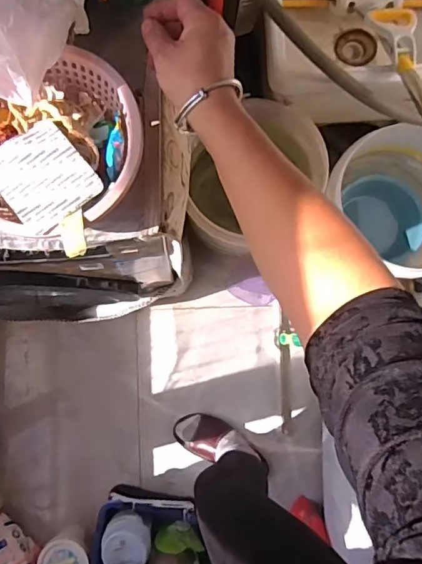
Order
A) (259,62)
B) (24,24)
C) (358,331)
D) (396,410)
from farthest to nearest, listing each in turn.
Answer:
(259,62) → (24,24) → (358,331) → (396,410)

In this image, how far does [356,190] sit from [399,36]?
1.114 ft

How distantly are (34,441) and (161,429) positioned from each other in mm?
358

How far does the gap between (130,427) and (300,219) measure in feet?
3.445

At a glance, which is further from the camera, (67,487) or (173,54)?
(67,487)

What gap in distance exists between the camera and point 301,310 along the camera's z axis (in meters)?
0.365

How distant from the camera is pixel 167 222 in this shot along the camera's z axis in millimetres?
482

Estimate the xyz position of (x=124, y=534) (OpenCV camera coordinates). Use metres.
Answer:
(-0.200, 0.569, 1.072)

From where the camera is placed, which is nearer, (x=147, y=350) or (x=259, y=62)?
(x=259, y=62)

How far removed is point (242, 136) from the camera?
37.5 centimetres

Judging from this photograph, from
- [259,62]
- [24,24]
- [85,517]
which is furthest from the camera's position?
[85,517]

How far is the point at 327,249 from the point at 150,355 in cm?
99.3

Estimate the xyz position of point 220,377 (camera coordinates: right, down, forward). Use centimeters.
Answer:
(2.0, 25.4, 128.7)

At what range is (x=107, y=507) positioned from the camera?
3.717ft

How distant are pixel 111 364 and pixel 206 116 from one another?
1.017 m

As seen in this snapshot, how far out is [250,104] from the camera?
101.0 cm

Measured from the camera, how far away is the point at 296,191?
367mm

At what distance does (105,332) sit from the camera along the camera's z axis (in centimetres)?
128.9

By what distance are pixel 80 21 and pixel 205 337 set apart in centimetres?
97.7

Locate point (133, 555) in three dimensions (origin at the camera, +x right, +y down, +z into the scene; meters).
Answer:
(-0.176, 0.606, 1.059)

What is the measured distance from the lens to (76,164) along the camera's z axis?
0.396m

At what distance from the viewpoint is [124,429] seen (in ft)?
4.159

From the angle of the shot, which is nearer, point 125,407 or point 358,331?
point 358,331
